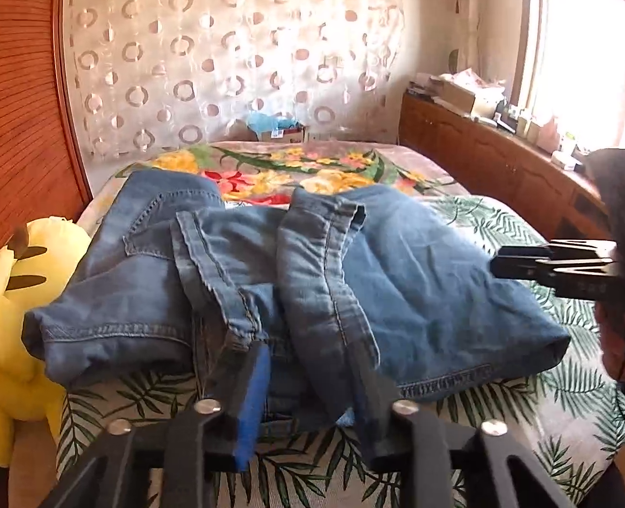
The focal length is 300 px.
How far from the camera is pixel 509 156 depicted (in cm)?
124.1

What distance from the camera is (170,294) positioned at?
0.204 m

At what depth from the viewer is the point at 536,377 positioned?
0.672 feet

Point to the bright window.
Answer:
(615, 74)

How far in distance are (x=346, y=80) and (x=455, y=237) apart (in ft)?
6.206

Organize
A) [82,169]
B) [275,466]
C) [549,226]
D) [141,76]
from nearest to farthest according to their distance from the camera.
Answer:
[275,466], [82,169], [549,226], [141,76]

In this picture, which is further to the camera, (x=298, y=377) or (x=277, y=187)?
(x=277, y=187)

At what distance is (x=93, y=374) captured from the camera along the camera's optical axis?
0.160 meters

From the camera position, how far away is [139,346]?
0.169m

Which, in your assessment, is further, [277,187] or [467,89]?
[467,89]

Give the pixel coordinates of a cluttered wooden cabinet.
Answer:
[484, 147]

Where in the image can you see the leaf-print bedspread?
[508, 419]

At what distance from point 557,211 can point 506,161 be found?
1.296 ft

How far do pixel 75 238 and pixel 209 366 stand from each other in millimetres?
451

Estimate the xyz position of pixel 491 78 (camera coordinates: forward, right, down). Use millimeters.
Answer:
(1514, 1212, -1224)

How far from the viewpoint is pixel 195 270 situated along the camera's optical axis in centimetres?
21.0

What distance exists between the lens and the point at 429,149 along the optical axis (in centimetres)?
184.8

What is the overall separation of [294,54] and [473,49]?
1225mm

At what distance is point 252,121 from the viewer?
5.829 ft

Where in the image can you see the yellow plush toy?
(19, 322)

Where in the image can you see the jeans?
[237, 283]

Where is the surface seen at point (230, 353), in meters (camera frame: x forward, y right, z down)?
(0.156, -0.046, 0.055)
